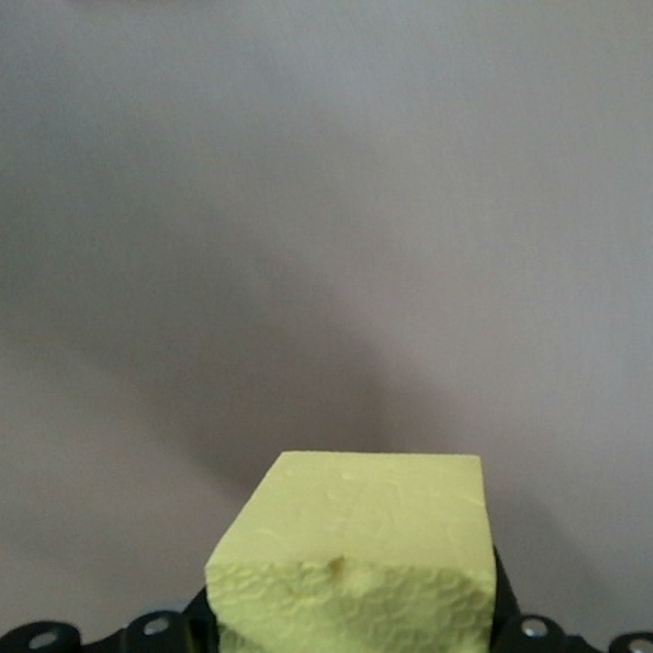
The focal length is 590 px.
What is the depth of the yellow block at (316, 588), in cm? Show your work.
Real size ≈ 5.7 cm
Edges: (207, 588), (495, 588)
Apparent size = 495 − 207 = 288 px
Distance from the camera = focal length × real size ÷ apparent size = 590 × 5.7 ÷ 288 = 11.7 cm
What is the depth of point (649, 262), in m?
0.21
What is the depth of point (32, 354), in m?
0.25
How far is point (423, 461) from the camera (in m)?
0.17
